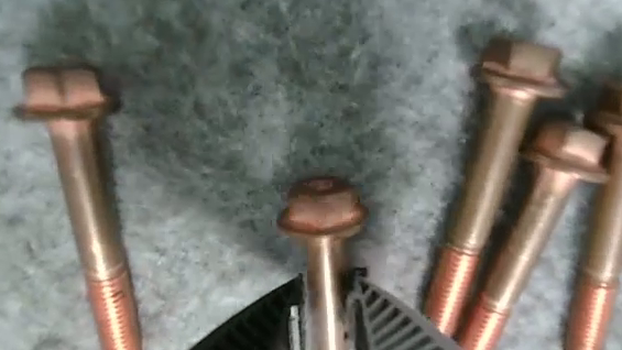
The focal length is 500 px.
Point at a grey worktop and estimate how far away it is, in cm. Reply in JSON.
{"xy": [260, 55], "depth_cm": 13.0}
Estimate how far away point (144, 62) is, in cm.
13.0
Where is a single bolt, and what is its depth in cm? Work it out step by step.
Location: (84, 209)
Edges: (49, 67), (137, 309)
Size in pixels = sqrt((137 - 49)^2 + (309 - 67)^2) = 258 px
True size: about 7.1 cm
Depth = focal length * true size / size in pixels = 500 * 7.1 / 258 = 13.8 cm
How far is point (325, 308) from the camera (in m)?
0.132
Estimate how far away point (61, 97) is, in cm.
11.8
